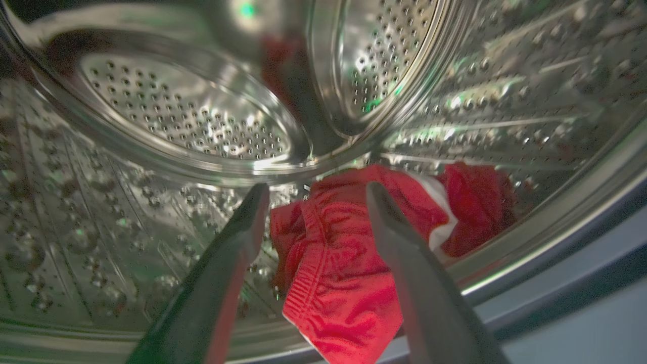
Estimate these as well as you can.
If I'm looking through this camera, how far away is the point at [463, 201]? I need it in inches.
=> 9.9 inches.
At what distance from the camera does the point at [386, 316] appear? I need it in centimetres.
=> 17.6 centimetres.
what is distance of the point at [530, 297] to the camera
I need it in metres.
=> 0.148 metres.
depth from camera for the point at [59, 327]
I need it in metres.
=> 0.125 metres.
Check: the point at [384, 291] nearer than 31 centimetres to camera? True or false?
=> True.
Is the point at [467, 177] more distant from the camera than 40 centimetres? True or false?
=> False.
